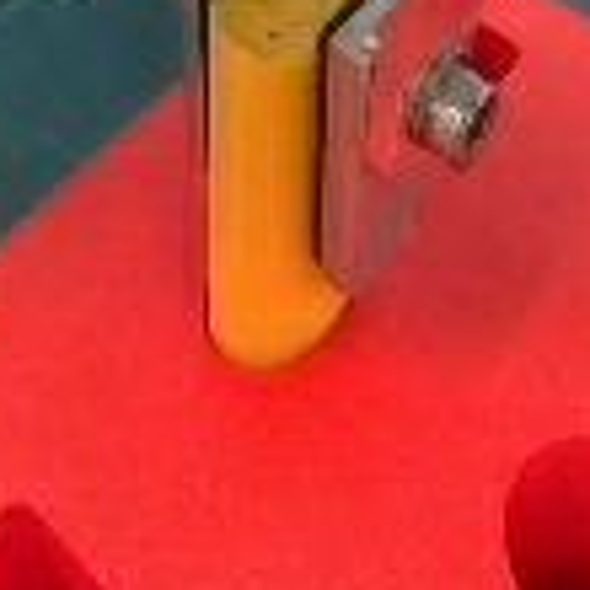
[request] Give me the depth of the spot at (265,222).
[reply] Roughly 0.135 m from the viewpoint.
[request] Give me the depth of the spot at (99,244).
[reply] Roughly 0.167 m from the viewpoint.
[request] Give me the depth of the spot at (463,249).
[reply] Roughly 0.173 m from the viewpoint.
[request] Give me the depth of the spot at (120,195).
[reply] Roughly 0.174 m from the viewpoint.
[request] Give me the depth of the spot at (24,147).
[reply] Roughly 0.254 m from the viewpoint.
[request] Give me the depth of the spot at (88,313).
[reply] Roughly 0.157 m from the viewpoint.
